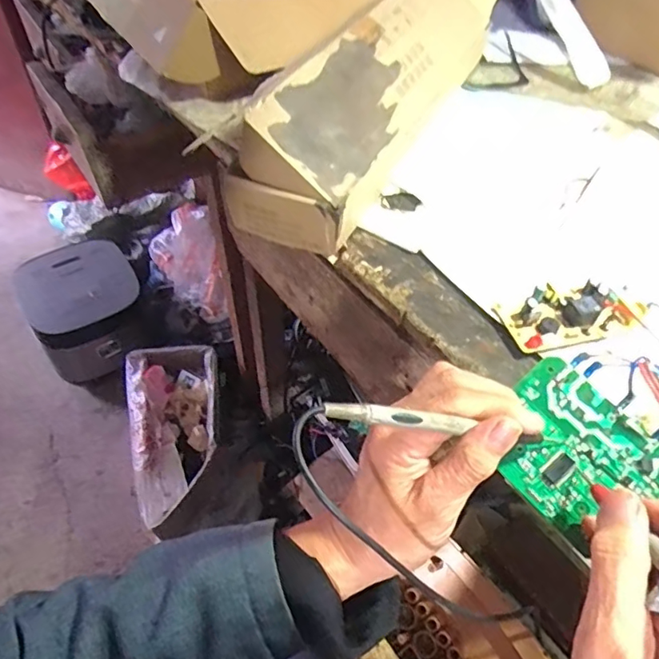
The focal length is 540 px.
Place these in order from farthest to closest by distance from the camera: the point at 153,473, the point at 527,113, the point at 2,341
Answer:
1. the point at 2,341
2. the point at 153,473
3. the point at 527,113

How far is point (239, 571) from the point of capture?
0.32 metres

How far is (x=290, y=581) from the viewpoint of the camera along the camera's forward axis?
0.31 m

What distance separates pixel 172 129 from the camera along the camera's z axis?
659mm

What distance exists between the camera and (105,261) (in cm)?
126.7

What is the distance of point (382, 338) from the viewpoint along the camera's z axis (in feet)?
1.67

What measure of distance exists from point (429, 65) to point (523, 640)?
1.648ft

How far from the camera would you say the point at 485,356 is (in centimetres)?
37.9

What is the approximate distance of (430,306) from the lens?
40.8 cm

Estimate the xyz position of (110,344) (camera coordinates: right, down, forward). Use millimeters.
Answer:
(-496, 33, 1222)

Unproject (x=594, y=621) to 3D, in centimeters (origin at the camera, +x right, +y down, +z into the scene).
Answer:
(11.0, 12.1, 22.5)

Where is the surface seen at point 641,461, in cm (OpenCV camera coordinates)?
(17.3, 7.3, 30.0)

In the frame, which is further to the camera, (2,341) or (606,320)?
(2,341)

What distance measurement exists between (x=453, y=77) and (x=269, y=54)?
0.21 metres

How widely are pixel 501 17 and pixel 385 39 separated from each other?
35.3 cm

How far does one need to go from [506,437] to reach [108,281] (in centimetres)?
116.0

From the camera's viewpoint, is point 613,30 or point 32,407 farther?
point 32,407

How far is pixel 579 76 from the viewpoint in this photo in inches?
24.57

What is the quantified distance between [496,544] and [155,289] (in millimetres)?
1145

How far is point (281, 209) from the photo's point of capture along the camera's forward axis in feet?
1.37

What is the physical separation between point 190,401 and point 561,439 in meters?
0.93

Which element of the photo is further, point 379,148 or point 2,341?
point 2,341

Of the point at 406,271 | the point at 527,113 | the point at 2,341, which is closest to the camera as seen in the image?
the point at 406,271
